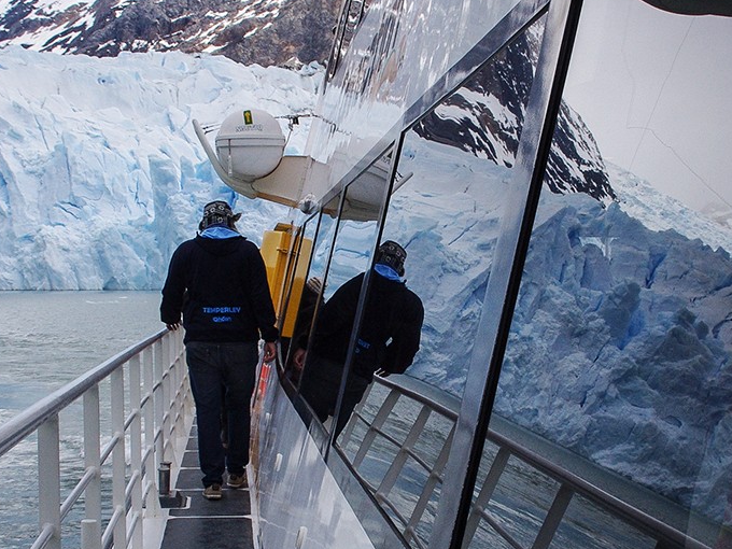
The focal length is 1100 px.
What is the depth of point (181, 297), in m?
6.571
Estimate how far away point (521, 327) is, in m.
2.191
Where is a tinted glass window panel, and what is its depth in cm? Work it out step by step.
Pixel: (441, 278)
Endpoints: (397, 524), (534, 24)
Span in the image = sqrt((534 - 397)^2 + (524 - 24)^2) = 518 px
Real span: about 132.5 cm
Distance = focal length * real span / span in the image = 1100 * 132.5 / 518 = 281.4 cm
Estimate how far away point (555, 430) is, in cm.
204.4
